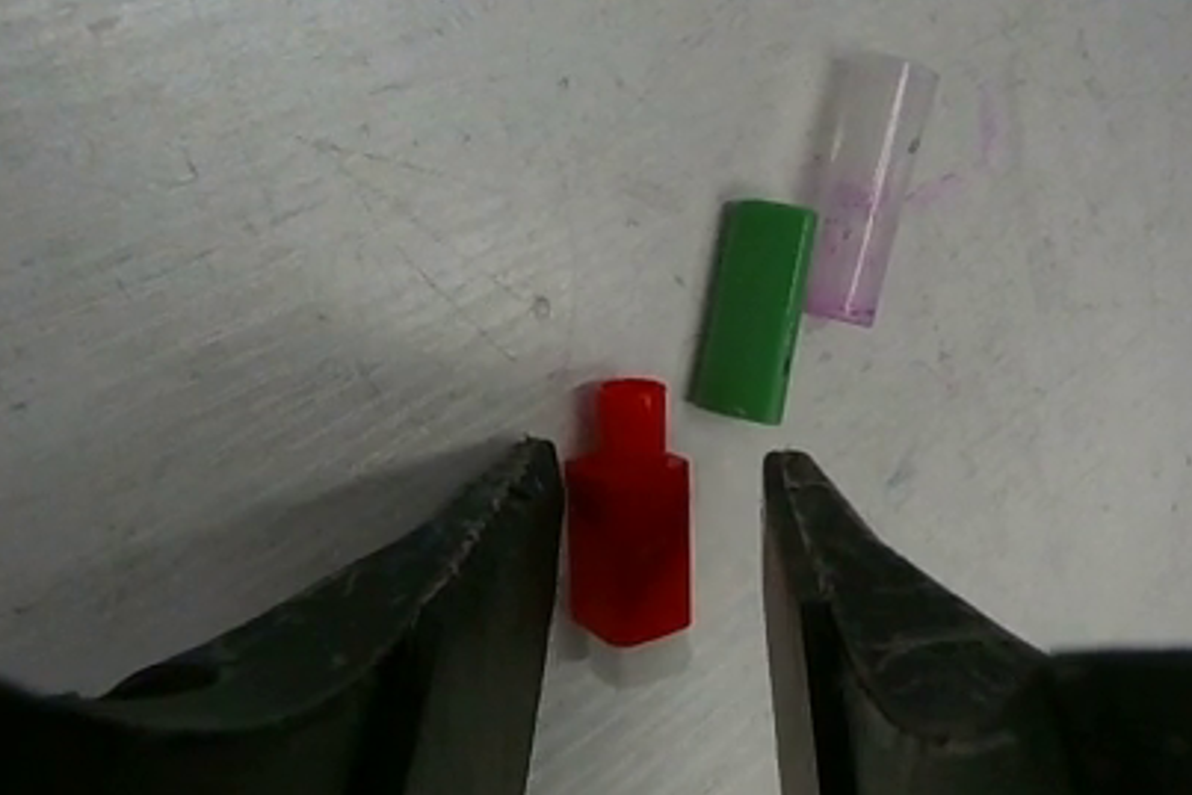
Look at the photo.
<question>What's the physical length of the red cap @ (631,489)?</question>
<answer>3.5 centimeters</answer>
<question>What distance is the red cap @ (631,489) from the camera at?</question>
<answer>14.8 centimeters</answer>
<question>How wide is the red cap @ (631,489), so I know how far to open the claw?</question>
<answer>1.5 centimeters</answer>
